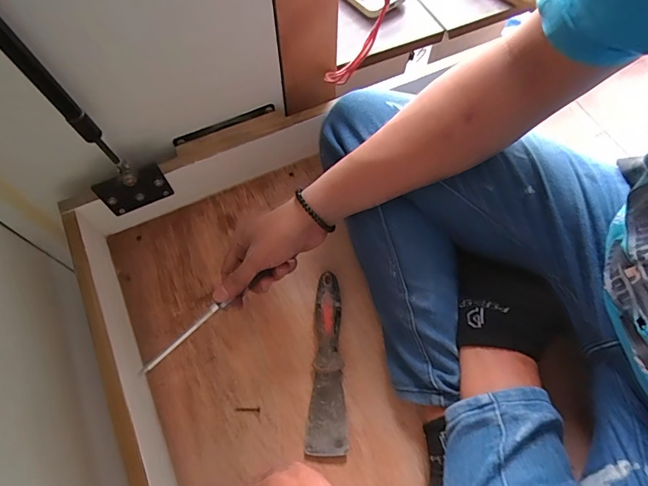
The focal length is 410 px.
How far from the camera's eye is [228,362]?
0.508 meters

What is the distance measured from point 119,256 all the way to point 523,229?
1.664 feet

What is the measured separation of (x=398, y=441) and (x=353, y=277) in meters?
0.203

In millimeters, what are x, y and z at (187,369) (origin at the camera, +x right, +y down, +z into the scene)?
(-166, 154, 502)

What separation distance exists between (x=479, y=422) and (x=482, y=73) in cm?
32.0

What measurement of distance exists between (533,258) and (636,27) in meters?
0.219

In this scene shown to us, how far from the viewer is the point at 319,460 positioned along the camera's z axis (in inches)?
18.06

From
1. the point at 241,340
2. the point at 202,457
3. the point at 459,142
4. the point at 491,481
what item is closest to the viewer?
the point at 491,481

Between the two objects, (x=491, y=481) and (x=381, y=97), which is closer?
(x=491, y=481)

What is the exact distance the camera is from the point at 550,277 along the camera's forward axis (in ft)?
1.373

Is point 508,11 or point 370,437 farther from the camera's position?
point 508,11

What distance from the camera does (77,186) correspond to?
1.822 ft

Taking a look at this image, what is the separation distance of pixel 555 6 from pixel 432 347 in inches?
12.80

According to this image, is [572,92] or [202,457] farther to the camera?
[202,457]

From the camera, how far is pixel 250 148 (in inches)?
22.09

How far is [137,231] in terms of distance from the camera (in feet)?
1.907

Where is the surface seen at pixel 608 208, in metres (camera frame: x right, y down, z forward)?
(0.278, -0.033, 0.403)

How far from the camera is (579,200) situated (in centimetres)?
41.1

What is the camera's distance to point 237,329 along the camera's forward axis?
20.61 inches

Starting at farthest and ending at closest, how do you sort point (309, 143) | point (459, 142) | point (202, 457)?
1. point (309, 143)
2. point (202, 457)
3. point (459, 142)

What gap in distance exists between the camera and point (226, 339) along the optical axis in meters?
0.519

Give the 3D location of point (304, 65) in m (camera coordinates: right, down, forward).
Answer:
(-0.026, -0.236, 0.549)

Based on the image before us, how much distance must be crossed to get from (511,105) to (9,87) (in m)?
0.478
